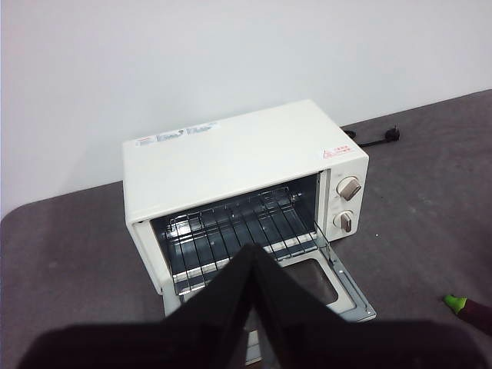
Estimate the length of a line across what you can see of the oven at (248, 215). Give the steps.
True size ≈ 37.3 cm
Edge pixels: (125, 221), (360, 210)
Size in pixels = √((360 − 125)² + (221 − 210)²) = 235 px
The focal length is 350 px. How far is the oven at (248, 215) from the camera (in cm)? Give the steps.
Distance = focal length × true size / size in pixels = 350 × 37.3 / 235 = 55.6 cm
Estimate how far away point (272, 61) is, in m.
0.80
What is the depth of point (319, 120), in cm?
60.6
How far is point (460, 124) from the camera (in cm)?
91.9
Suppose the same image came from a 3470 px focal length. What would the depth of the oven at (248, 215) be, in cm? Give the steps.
Distance = focal length × true size / size in pixels = 3470 × 37.3 / 235 = 550.8 cm
